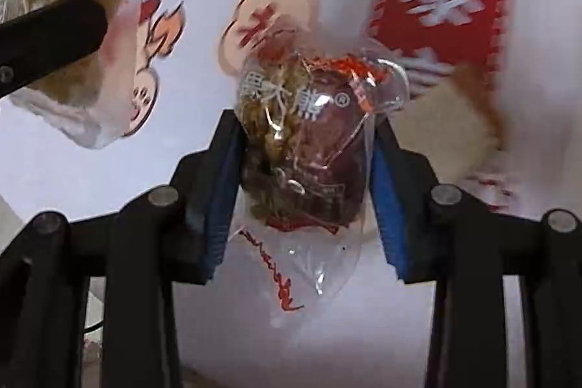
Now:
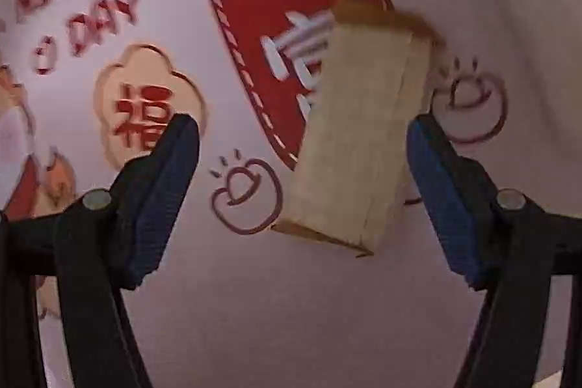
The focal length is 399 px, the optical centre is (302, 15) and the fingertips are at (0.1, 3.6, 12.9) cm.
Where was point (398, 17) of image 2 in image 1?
[489, 110]
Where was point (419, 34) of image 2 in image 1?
[492, 132]
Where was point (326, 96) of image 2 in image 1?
[405, 121]
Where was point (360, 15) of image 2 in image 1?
[467, 87]
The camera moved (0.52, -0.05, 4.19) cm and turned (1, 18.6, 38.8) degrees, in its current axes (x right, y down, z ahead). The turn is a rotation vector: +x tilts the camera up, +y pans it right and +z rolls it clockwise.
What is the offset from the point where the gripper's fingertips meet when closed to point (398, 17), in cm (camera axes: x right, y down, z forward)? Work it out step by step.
Same point in image 1: (489, 110)
Lens distortion: too large to triangulate
Depth by eye ~ 20.0 cm
Right of the camera ~ 5.0 cm
Down from the camera ~ 0.1 cm
From the fingertips = (right, down, depth) - fingertips = (5.0, 0.1, 20.0) - (0.1, 3.6, 12.9) = (4.9, -3.5, 7.1) cm
If I closed now, would that point be between the fingertips? no
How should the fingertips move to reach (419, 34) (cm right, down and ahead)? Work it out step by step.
Same point in image 1: (492, 132)
Lens distortion: too large to triangulate
Depth by eye ~ 19.2 cm
Right of the camera ~ 5.8 cm
Down from the camera ~ 1.0 cm
From the fingertips = (right, down, depth) - fingertips = (5.8, 1.0, 19.2) - (0.1, 3.6, 12.9) = (5.7, -2.6, 6.3) cm
If I closed now, would that point be between the fingertips? no
